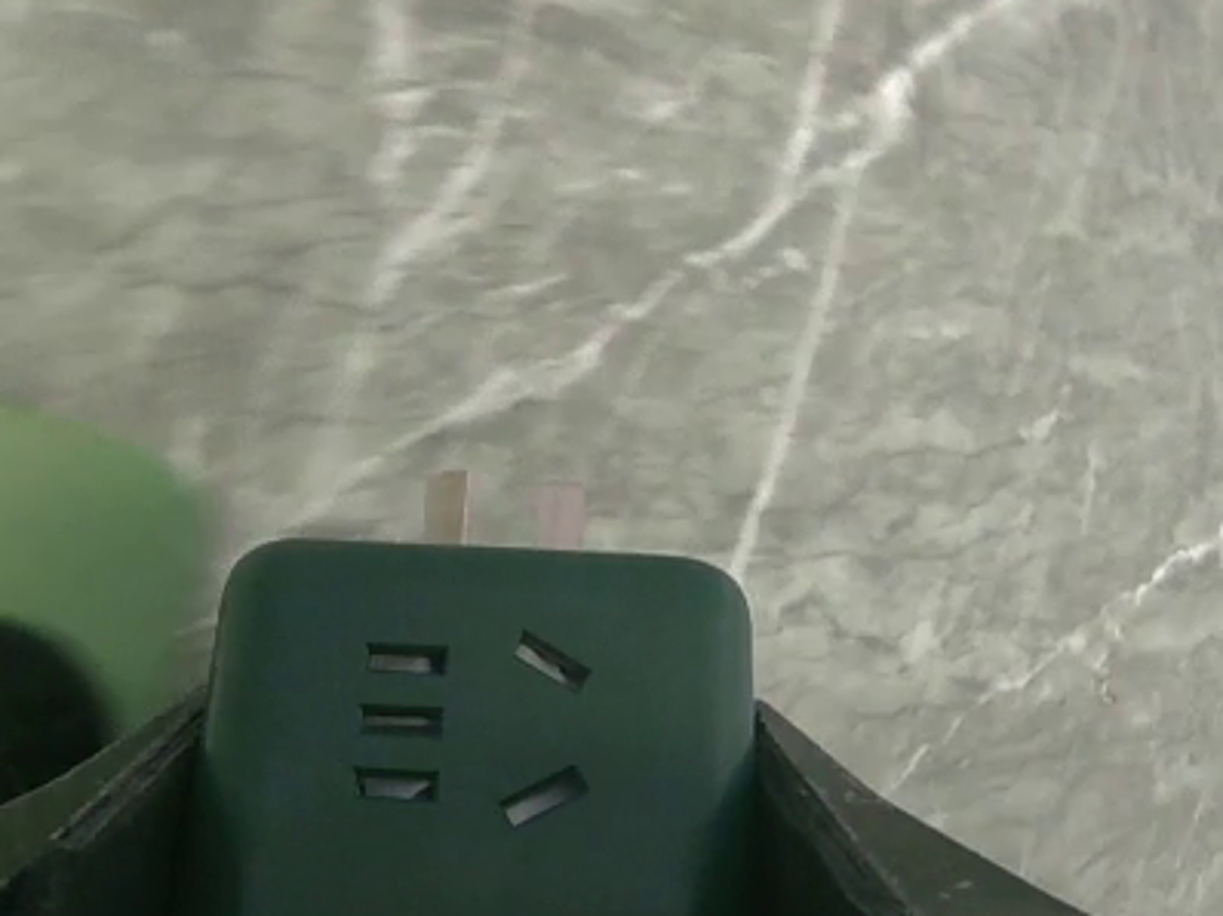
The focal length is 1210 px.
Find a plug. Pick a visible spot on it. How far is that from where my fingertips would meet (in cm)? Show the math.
Where the fingertips would meet: pixel (485, 719), depth ≈ 14.9 cm
Plug: pixel (477, 708), depth ≈ 12.2 cm
Ahead = object depth − fingertip depth = 12.2 − 14.9 = -2.7 cm
Right of the fingertips ≈ 0.0 cm
Down from the fingertips ≈ -0.4 cm
Distance = √(ahead² + right² + down²) = √((-2.7)² + 0.0² + (-0.4)²) = 2.7 cm
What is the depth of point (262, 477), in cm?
22.1
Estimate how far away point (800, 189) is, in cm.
28.9
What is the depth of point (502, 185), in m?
0.244
